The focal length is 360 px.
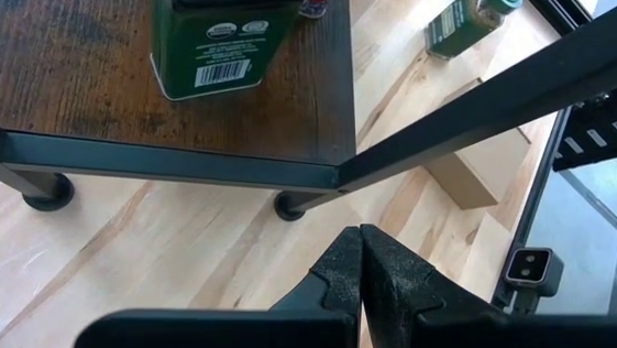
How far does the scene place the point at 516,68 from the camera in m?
0.116

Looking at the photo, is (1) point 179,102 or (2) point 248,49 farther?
(1) point 179,102

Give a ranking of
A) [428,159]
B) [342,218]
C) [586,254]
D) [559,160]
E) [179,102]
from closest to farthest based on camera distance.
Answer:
[428,159], [179,102], [342,218], [559,160], [586,254]

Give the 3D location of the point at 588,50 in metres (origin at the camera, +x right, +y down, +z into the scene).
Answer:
(0.077, -0.034, 0.095)

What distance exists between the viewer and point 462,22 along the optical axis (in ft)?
1.292

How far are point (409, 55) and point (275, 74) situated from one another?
265 millimetres

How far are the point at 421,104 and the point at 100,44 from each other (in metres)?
0.338

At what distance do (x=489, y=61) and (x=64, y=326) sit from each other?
1.824ft

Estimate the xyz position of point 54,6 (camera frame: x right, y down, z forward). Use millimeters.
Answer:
(-130, -86, 186)

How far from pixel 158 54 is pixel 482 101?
15.2cm

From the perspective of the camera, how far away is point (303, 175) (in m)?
0.219

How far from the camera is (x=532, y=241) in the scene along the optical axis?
1.425 feet

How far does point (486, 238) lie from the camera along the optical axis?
41.4 cm

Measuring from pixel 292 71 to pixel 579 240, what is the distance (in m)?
1.939

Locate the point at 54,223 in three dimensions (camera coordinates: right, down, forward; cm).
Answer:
(-18.2, 3.5, 25.9)

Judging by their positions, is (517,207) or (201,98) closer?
(201,98)

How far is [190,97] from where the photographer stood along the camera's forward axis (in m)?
0.204

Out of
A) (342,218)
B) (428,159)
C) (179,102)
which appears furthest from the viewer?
(342,218)

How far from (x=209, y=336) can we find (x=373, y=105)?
1.246 ft

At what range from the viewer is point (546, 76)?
105mm

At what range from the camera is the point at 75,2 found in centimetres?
19.1

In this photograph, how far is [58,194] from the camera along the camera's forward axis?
0.836 ft

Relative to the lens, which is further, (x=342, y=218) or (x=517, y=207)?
(x=517, y=207)
